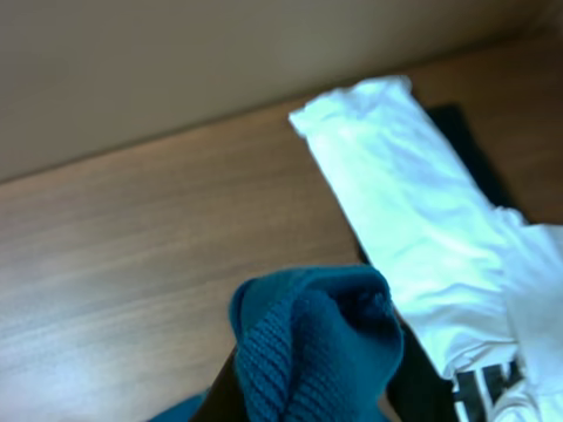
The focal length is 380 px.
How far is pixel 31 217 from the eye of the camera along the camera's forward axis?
0.548 m

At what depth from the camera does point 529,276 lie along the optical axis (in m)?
0.451

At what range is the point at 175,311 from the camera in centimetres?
49.0

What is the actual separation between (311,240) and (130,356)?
273 mm

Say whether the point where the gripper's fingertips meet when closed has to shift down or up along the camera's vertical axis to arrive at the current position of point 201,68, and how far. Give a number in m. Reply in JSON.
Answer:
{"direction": "up", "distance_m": 0.206}

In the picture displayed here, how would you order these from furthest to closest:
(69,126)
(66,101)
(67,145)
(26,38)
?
1. (67,145)
2. (69,126)
3. (66,101)
4. (26,38)

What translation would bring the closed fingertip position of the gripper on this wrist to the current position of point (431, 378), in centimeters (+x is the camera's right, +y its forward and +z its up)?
(17.0, 33.4, -15.4)

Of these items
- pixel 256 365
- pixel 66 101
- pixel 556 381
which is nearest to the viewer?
pixel 256 365

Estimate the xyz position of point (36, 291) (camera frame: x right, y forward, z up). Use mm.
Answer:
(-334, 512, -110)

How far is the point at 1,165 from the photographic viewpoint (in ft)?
1.739

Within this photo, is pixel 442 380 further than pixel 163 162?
No

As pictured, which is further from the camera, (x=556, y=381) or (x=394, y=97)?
(x=394, y=97)

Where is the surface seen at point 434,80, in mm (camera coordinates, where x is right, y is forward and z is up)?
(228, 566, 195)

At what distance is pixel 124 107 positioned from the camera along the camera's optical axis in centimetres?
48.5

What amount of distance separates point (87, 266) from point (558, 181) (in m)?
0.646

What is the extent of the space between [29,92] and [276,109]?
31.3 cm

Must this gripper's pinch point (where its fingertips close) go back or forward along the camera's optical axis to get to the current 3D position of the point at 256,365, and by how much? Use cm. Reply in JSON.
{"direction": "back", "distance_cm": 2.3}

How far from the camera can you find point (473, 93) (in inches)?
21.83

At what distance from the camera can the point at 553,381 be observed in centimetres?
40.0

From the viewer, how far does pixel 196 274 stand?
503mm

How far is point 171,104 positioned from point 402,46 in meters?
0.330

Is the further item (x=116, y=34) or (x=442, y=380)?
(x=442, y=380)

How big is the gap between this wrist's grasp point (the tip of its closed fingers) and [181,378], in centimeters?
42.4

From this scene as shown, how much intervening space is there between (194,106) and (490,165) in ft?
1.344

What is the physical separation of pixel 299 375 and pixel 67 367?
0.522 m

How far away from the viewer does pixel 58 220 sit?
542mm

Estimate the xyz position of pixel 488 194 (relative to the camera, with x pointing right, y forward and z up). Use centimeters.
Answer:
(26.7, 49.1, 2.2)
